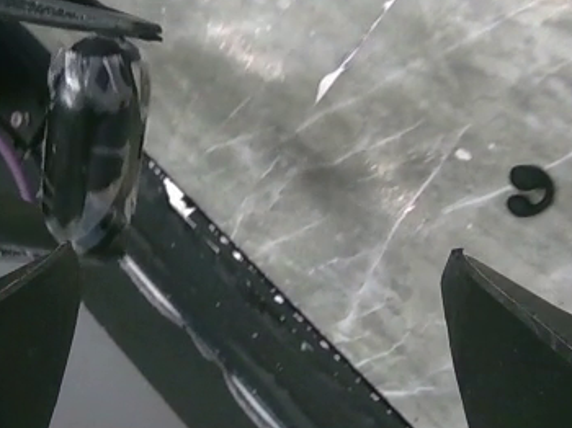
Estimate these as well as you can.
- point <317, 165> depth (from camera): 0.378 m
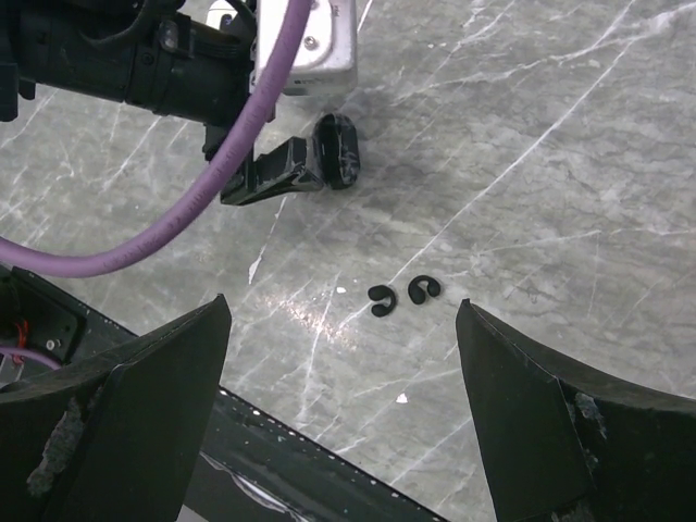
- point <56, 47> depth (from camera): 0.203 m
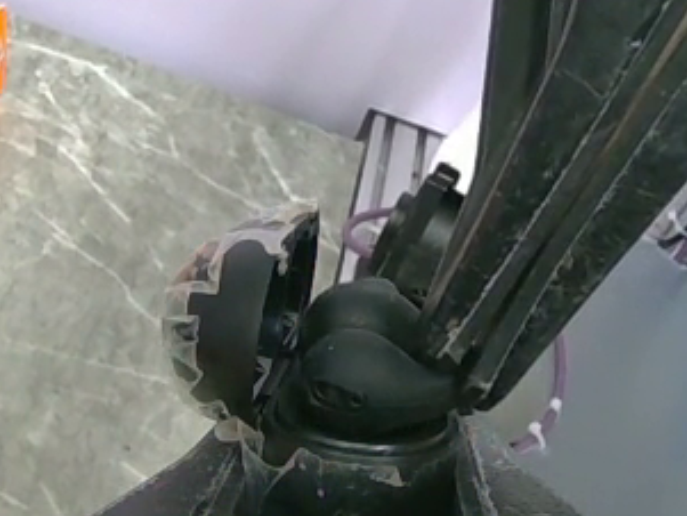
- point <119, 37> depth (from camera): 0.771 m
